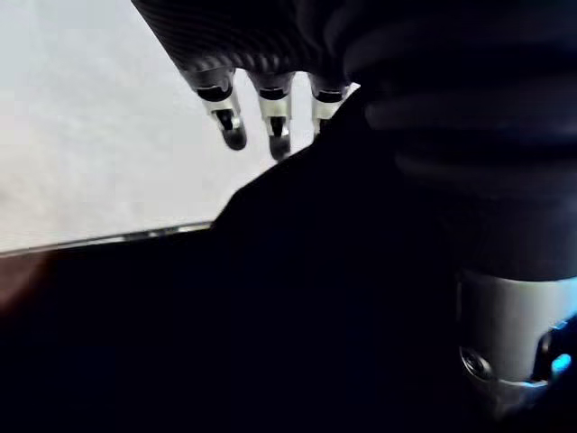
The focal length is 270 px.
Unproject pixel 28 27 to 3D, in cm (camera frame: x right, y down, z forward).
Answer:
(-28.7, -21.1, 28.5)

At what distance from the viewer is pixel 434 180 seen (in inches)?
2.49

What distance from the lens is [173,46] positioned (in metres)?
0.10

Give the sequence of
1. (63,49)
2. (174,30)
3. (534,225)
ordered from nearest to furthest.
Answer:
1. (534,225)
2. (174,30)
3. (63,49)

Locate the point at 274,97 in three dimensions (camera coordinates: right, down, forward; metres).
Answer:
(-0.011, -0.068, 0.146)

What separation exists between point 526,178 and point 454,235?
21mm

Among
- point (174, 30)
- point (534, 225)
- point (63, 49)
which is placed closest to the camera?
point (534, 225)

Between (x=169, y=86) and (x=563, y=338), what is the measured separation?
0.43 metres

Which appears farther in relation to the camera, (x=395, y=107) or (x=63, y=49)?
(x=63, y=49)

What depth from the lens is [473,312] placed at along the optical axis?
0.226 ft

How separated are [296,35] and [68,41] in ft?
1.22

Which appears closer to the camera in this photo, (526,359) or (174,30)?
(526,359)

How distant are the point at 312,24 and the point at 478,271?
0.07 metres

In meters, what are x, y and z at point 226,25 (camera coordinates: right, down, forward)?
(-0.021, -0.060, 0.082)

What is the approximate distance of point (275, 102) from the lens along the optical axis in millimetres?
151

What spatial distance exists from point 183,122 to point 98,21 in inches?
5.35

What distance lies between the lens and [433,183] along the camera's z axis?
64mm

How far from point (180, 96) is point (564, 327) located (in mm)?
424

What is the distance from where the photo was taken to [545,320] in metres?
0.06

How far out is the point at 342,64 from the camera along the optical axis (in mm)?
70

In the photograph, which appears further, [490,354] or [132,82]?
[132,82]

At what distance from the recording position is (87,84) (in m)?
0.32

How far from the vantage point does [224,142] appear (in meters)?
0.41
